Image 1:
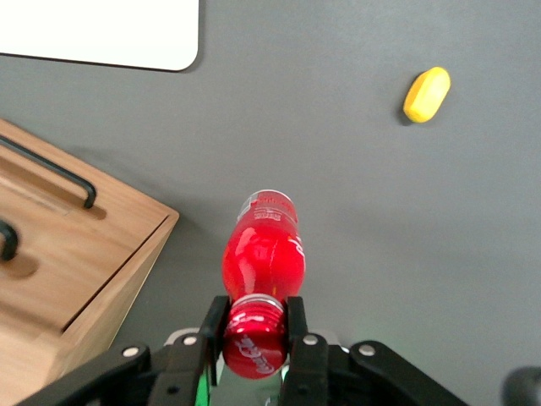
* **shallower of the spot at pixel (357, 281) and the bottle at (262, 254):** the bottle at (262, 254)
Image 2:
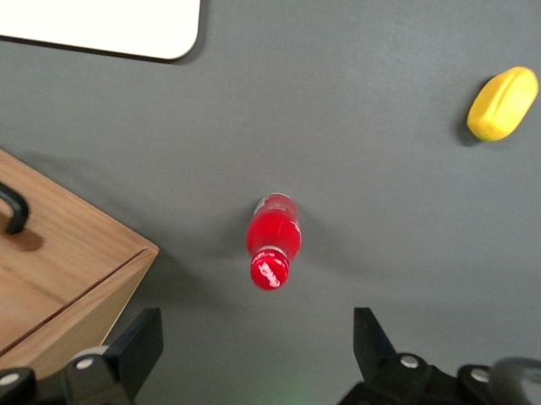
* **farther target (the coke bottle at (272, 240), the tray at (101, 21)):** the tray
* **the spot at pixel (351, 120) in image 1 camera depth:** 53 cm
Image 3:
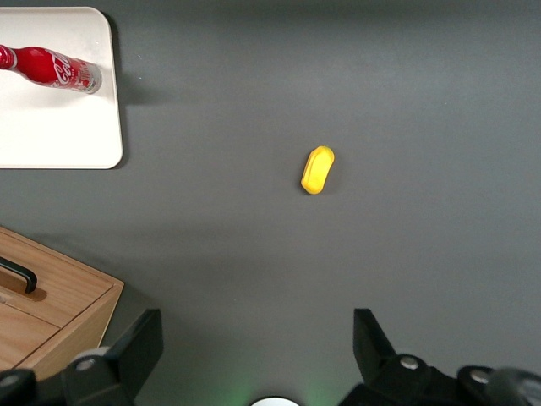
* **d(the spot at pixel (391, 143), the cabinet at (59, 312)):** 62 cm
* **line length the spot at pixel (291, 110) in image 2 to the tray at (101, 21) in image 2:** 24 cm
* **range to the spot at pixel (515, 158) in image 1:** 55 cm
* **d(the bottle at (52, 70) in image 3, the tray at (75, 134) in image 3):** 15 cm
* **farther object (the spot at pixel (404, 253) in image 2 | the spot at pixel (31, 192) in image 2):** the spot at pixel (404, 253) in image 2
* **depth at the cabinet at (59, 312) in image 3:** 51 cm
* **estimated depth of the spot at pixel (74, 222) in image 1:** 38 cm
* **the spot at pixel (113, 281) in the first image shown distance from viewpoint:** 33 cm
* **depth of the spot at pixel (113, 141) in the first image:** 52 cm
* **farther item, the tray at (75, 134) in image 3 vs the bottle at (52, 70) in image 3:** the tray
